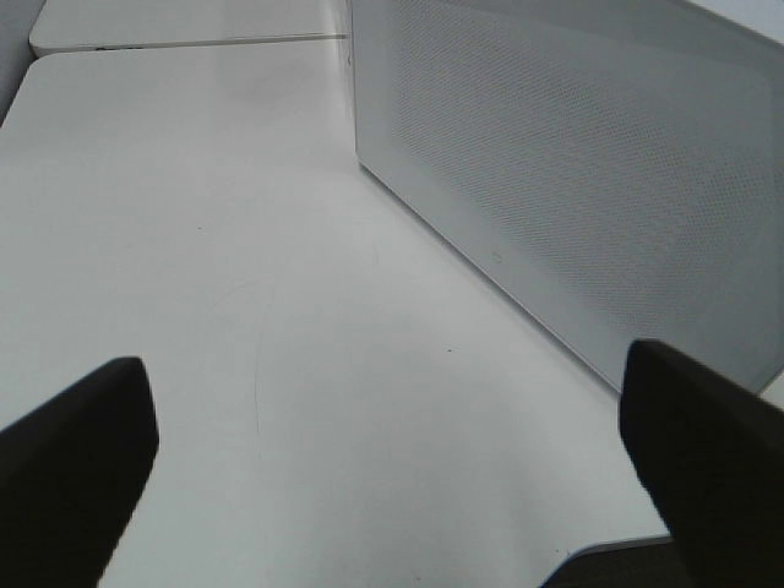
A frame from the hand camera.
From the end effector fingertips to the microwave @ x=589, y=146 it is 24.9 cm.
